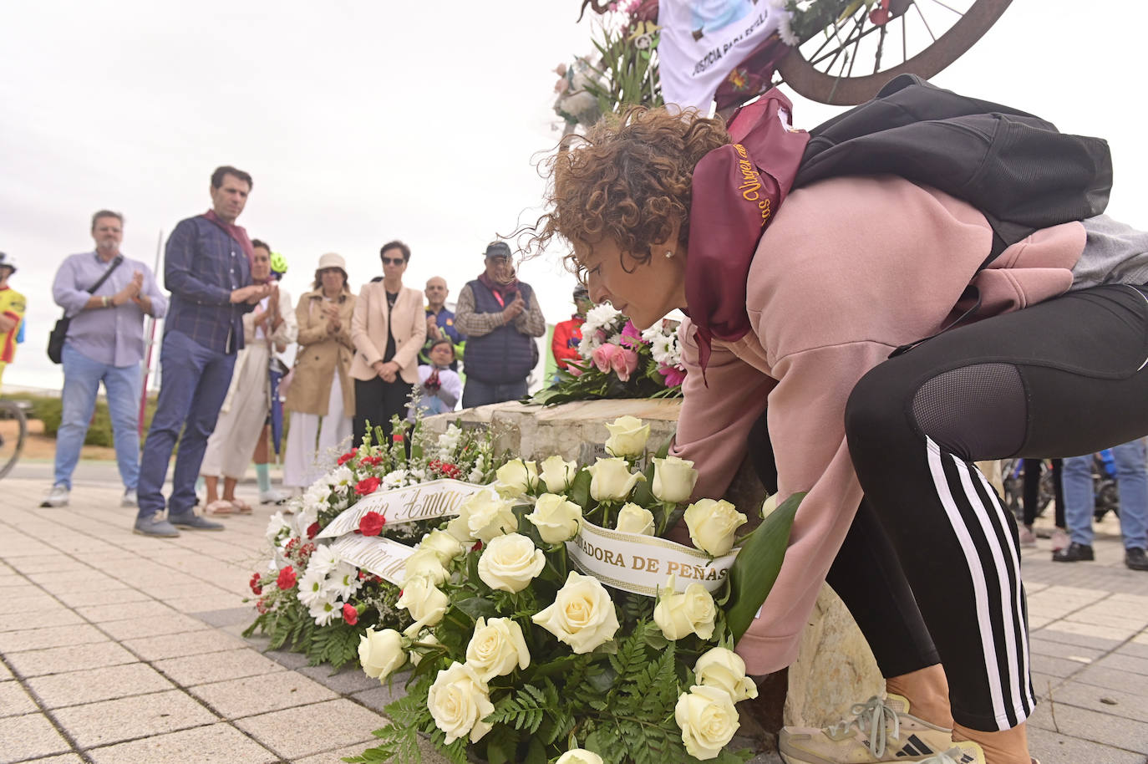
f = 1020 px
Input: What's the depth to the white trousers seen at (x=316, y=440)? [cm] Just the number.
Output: 488
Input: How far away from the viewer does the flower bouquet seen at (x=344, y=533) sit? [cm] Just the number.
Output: 229
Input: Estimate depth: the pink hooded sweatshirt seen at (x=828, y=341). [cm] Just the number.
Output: 154
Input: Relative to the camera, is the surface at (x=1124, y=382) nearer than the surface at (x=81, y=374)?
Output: yes
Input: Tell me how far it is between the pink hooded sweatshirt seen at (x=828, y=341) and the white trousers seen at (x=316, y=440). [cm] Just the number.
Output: 373
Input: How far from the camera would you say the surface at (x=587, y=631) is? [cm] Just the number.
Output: 161
